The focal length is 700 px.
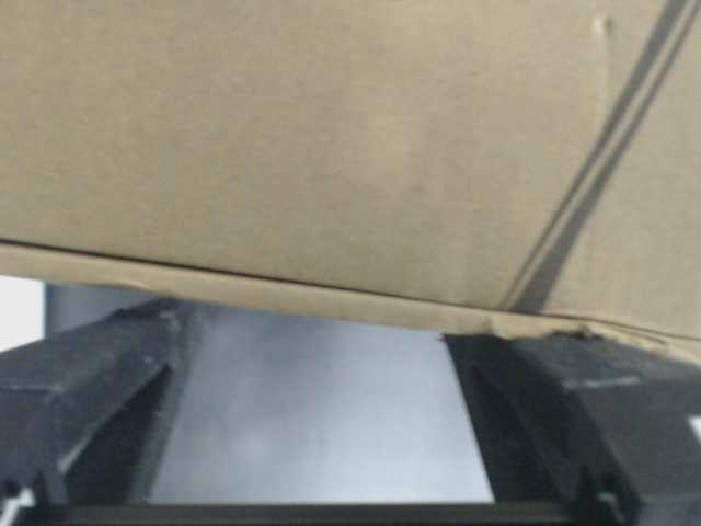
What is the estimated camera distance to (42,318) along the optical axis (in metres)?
0.268
